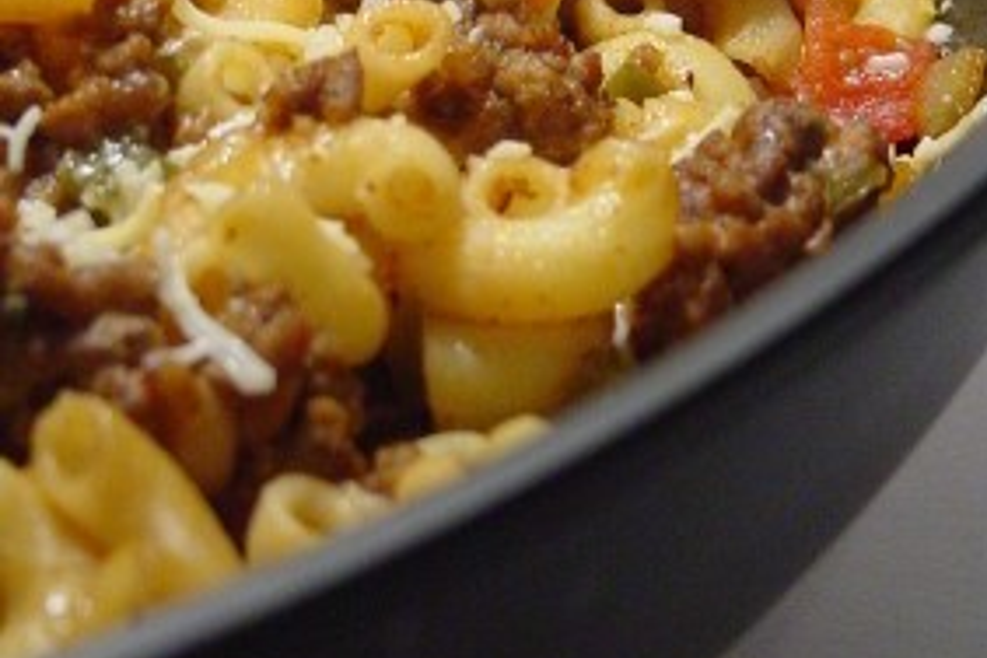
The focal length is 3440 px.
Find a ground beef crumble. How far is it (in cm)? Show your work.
Position in the image: (754, 211)
Opposite edges: (631, 337), (862, 124)
Span in pixels = √((862 - 631)² + (337 - 124)²) = 314 px
Actual span ≈ 3.6 cm
Depth = focal length × actual span / span in pixels = 3440 × 3.6 / 314 = 39.4 cm
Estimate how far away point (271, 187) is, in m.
0.372
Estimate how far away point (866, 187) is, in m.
0.406
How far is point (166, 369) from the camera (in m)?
0.358
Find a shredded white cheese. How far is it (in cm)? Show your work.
Position in the image: (211, 330)
Opposite edges: (155, 243), (264, 393)
Span in pixels = √((264 - 155)² + (393 - 243)²) = 185 px
Actual span ≈ 1.9 cm
Depth = focal length × actual span / span in pixels = 3440 × 1.9 / 185 = 35.3 cm
